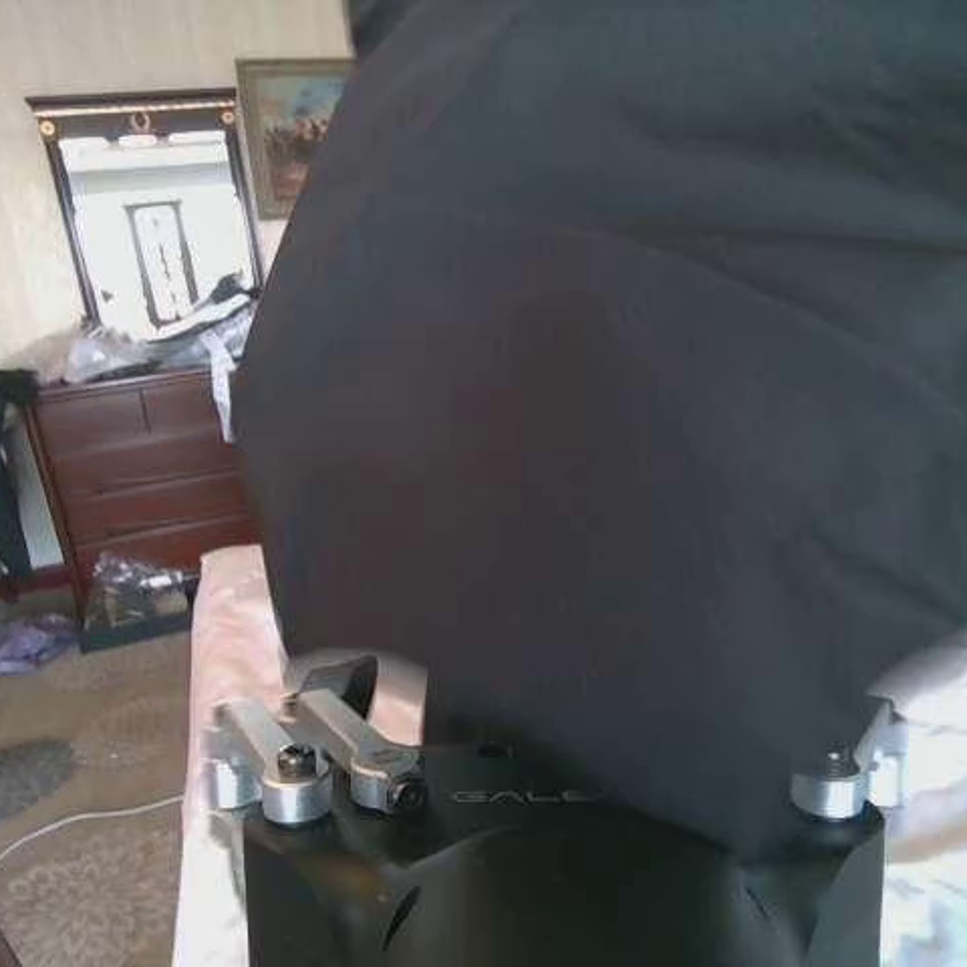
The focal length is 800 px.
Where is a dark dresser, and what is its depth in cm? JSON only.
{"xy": [137, 464], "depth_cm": 293.6}
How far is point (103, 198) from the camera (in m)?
3.065
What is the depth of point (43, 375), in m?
2.813
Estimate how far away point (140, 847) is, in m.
1.731
